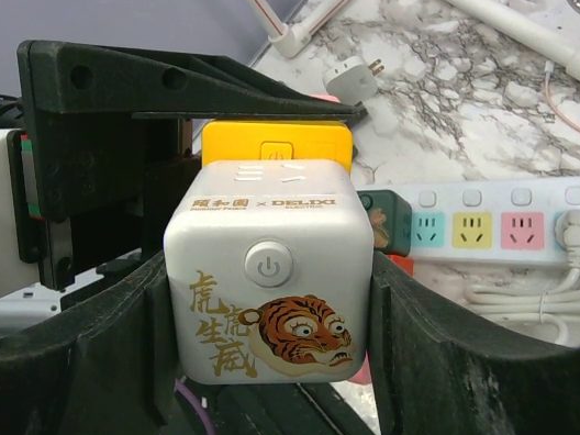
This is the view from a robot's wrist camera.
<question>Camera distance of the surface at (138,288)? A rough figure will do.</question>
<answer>around 108mm</answer>
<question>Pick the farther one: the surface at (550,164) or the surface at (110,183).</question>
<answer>the surface at (550,164)</answer>
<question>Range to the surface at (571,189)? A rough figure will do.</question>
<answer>around 364mm</answer>
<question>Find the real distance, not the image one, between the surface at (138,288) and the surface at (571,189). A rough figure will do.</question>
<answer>around 382mm</answer>
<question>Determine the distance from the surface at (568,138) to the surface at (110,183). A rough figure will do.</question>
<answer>around 427mm</answer>
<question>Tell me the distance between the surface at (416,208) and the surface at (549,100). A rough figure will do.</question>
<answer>around 179mm</answer>
